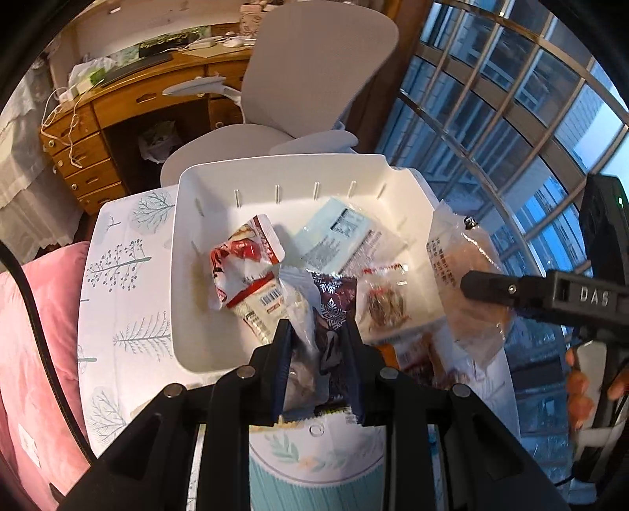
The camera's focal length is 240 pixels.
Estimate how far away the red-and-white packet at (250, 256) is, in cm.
25.8
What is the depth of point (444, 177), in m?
1.308
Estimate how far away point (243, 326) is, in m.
0.267
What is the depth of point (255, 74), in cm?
57.8
